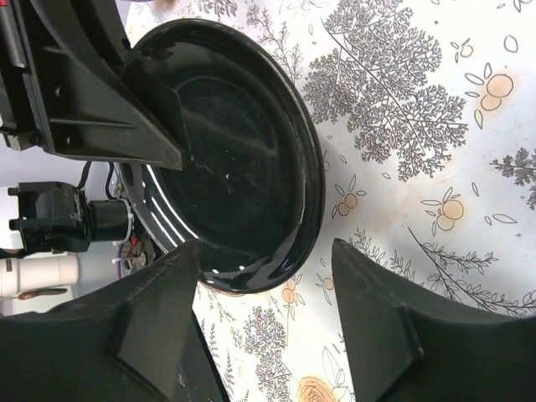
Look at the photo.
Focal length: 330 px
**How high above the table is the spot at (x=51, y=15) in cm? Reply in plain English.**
Its height is 15.3 centimetres.

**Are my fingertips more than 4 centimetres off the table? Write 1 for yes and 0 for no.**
1.

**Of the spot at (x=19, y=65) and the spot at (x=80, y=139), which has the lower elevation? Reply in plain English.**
It's the spot at (x=80, y=139).

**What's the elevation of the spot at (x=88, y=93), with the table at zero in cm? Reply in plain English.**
Its height is 13.2 centimetres.

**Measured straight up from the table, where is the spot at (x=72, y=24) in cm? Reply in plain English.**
It's 14.3 centimetres up.

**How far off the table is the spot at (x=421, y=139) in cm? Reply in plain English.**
Its height is 0.0 centimetres.

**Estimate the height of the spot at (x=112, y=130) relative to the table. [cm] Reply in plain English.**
It's 11.9 centimetres up.

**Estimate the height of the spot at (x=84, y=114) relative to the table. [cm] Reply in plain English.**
It's 13.2 centimetres up.

